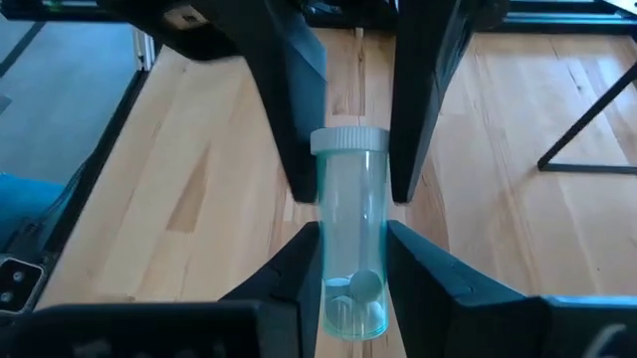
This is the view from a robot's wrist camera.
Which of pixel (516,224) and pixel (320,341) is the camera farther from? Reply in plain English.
From the camera's viewpoint, the farther of pixel (516,224) and pixel (320,341) is pixel (516,224).

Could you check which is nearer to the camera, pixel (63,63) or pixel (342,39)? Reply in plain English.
Between pixel (63,63) and pixel (342,39), the one that comes first in depth is pixel (342,39).

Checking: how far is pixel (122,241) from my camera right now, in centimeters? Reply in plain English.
Along the camera's viewing axis, pixel (122,241) is 34.3 cm out.

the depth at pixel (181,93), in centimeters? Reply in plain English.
From the viewpoint of this photo, pixel (181,93) is 45.4 cm away.

